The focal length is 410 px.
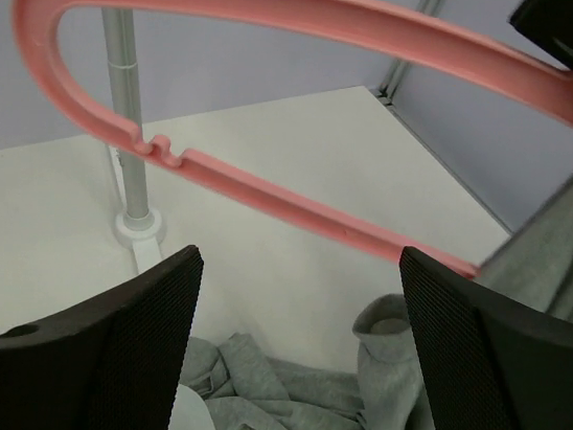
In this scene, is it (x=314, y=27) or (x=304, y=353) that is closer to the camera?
(x=314, y=27)

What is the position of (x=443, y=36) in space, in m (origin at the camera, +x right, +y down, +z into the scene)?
(0.055, -0.062, 0.137)

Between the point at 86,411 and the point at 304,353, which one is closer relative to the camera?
the point at 86,411

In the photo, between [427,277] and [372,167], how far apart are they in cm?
61.7

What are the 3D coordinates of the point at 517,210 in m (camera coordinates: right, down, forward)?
(0.443, -0.008, 0.758)

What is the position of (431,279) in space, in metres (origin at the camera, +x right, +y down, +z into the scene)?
(0.042, 0.019, 0.116)

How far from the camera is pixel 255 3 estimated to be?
14.1 centimetres

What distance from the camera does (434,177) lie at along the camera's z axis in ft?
2.428

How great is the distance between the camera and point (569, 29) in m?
0.129

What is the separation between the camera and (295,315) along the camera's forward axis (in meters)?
0.511

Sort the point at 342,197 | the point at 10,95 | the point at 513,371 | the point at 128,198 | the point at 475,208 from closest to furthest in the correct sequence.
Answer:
the point at 513,371 → the point at 128,198 → the point at 10,95 → the point at 342,197 → the point at 475,208

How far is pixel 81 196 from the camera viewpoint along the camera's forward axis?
550 mm

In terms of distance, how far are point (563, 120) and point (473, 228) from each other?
57.0cm

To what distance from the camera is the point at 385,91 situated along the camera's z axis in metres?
0.921

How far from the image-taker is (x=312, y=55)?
28.93 inches

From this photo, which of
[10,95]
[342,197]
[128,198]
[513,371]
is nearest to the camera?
[513,371]

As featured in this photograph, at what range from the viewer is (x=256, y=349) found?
1.437 ft

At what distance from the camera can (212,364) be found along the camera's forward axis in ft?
1.407

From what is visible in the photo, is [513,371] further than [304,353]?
No

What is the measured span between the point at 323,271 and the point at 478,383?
0.476 metres

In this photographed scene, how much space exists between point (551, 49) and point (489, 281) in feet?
0.397

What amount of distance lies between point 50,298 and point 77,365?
45.4 centimetres

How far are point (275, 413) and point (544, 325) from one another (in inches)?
14.64
